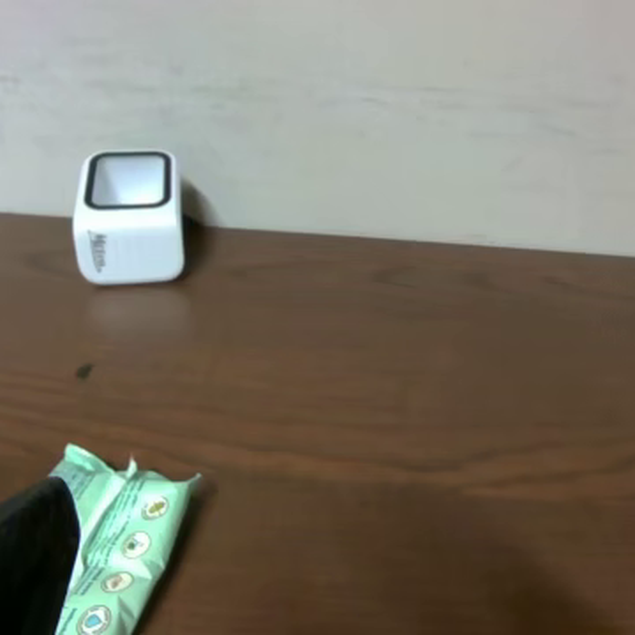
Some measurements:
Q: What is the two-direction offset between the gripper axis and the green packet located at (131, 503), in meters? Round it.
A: left: 0.11, then down: 0.12
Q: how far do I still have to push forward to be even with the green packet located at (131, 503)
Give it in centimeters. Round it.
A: 13
